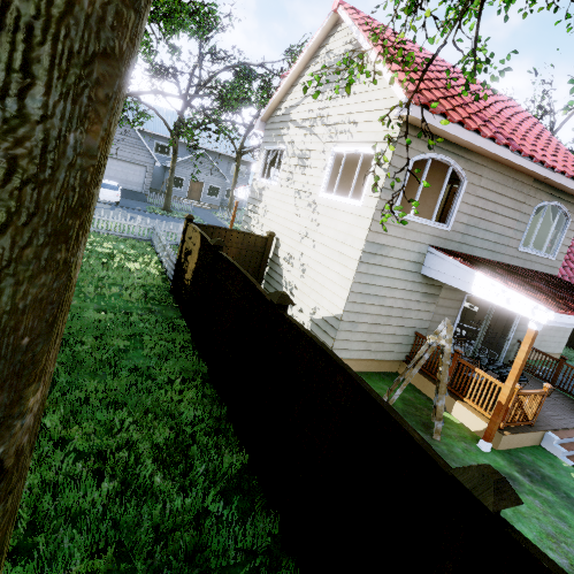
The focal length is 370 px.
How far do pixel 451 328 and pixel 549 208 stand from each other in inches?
333

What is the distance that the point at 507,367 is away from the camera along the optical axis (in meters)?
9.87

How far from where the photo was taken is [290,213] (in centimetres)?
1181

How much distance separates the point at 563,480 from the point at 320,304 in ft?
19.6

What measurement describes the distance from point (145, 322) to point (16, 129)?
28.0ft

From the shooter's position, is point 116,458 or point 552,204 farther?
point 552,204

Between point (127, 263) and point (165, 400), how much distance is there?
807cm

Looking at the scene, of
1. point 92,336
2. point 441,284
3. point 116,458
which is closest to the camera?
point 116,458

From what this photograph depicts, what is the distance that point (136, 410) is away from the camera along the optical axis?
5794 mm

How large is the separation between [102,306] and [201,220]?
2205cm

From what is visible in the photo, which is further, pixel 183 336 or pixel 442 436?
pixel 183 336

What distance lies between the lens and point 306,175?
11184 mm

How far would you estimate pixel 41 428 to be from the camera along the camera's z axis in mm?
5147

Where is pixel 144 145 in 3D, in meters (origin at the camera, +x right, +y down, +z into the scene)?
(-12.52, -12.47, 31.04)

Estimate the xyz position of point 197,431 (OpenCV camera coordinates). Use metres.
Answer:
(-1.39, 2.20, 5.79)

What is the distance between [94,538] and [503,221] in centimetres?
1115

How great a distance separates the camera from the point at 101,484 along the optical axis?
14.4ft

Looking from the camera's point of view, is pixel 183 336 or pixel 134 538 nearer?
pixel 134 538

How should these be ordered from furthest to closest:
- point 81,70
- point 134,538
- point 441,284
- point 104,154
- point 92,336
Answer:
point 441,284, point 92,336, point 134,538, point 104,154, point 81,70

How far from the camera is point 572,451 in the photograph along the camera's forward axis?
8662 millimetres

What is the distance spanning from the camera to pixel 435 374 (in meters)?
10.1

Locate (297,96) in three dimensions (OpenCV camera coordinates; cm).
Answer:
(35, -663, 1230)

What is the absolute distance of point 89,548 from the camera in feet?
12.5
